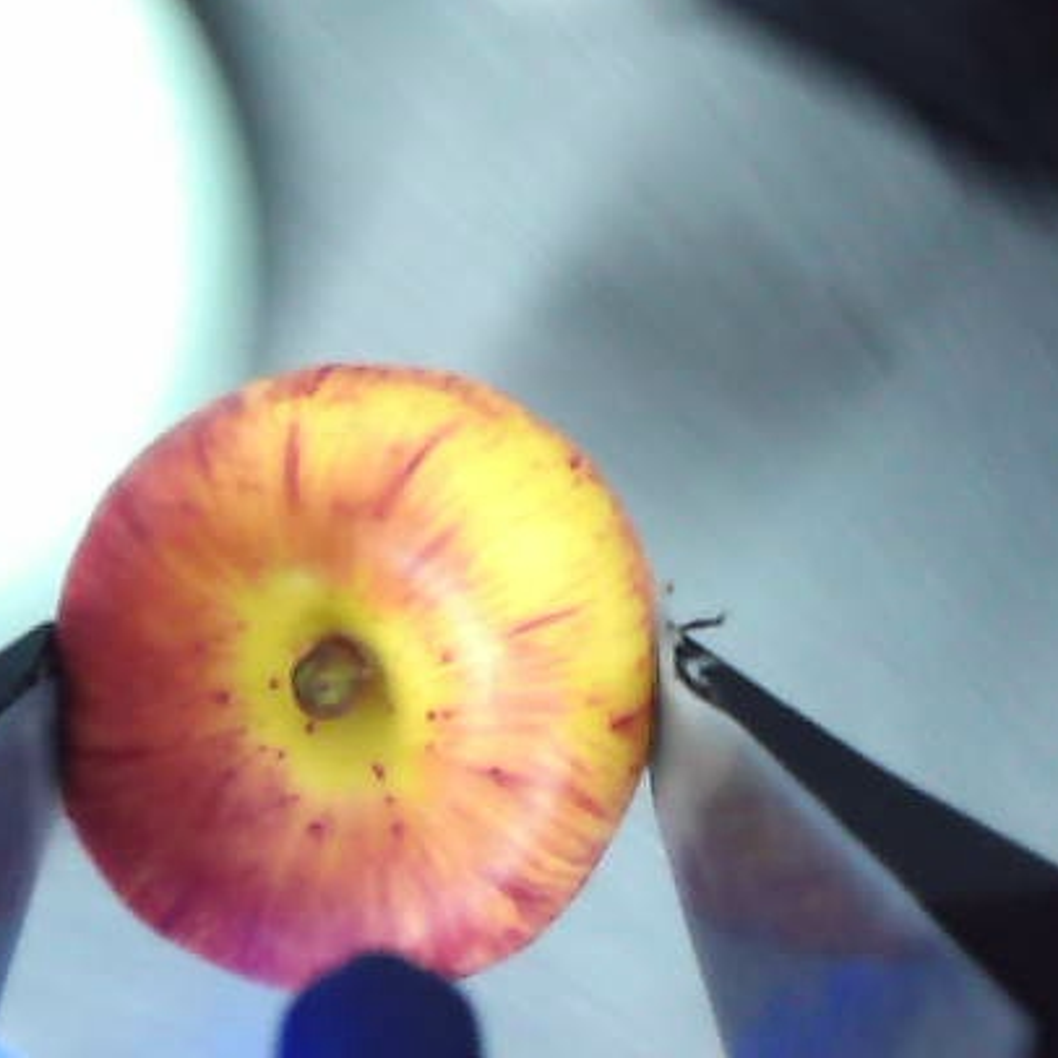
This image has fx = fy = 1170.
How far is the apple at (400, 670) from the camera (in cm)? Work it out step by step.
Physical size ≈ 6.3 cm
Edge pixels: (69, 691), (652, 655)
Size in pixels = √((652 - 69)² + (691 - 655)²) = 584 px
Depth = focal length × physical size / size in pixels = 1170 × 6.3 / 584 = 12.6 cm
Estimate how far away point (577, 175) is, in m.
0.261
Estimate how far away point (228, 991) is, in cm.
28.1
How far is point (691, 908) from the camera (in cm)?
12.0
